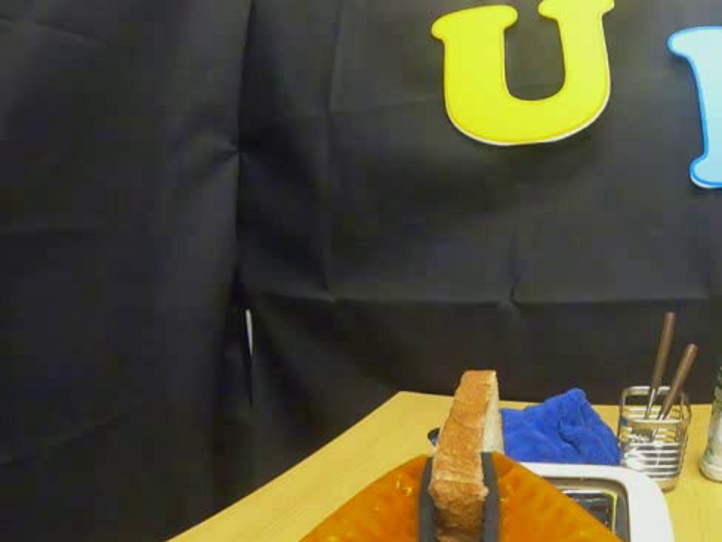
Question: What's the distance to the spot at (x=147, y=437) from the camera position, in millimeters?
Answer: About 829 mm

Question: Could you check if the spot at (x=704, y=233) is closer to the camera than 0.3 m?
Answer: No

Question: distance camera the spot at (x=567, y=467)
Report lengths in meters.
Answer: About 0.222 m

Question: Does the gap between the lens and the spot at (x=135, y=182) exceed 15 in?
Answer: Yes

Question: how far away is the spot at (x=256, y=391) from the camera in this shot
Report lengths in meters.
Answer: About 1.064 m

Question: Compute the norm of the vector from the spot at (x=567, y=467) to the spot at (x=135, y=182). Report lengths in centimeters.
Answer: About 86.9 cm

